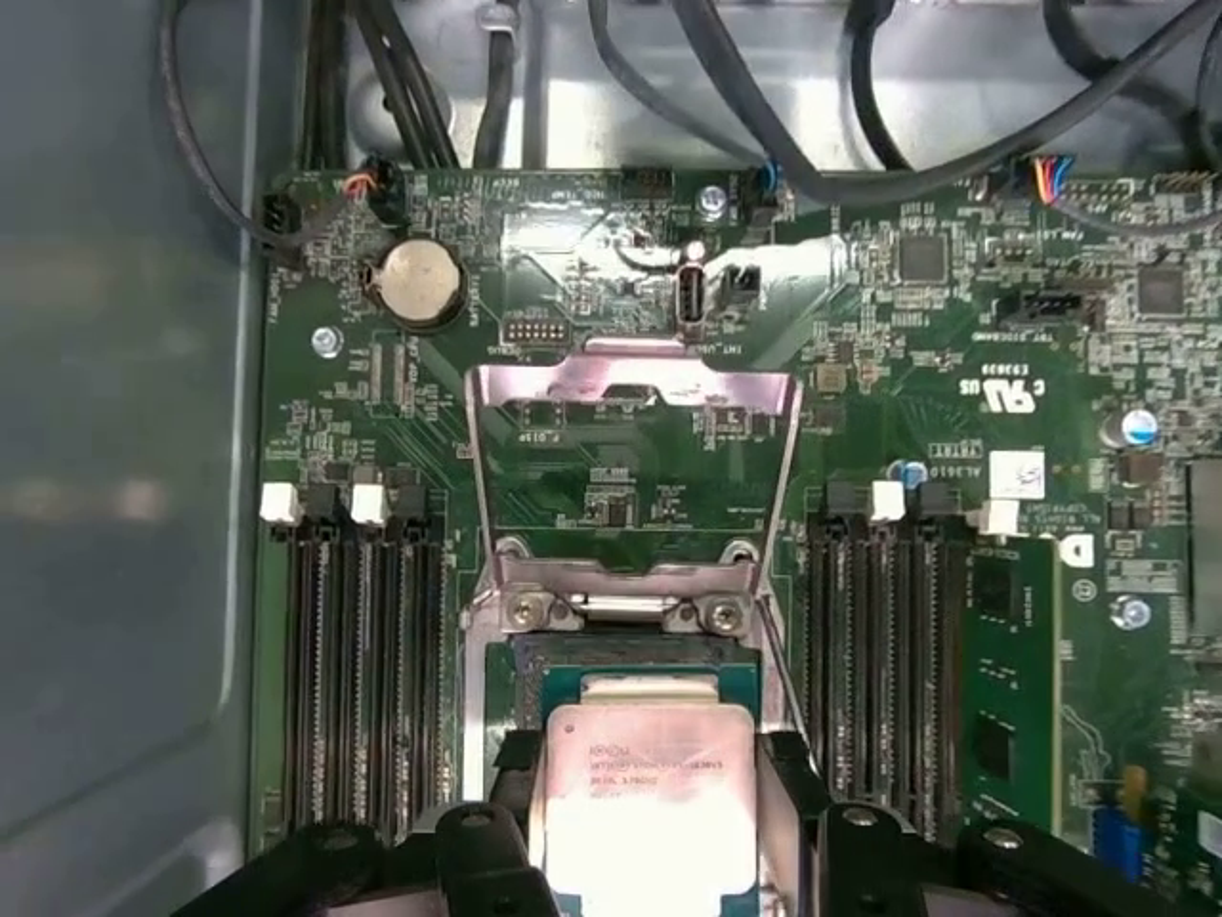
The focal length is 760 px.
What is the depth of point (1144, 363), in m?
0.182
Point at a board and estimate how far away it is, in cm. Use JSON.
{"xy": [1003, 650], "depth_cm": 15.9}
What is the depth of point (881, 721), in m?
0.177
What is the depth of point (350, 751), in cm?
18.0
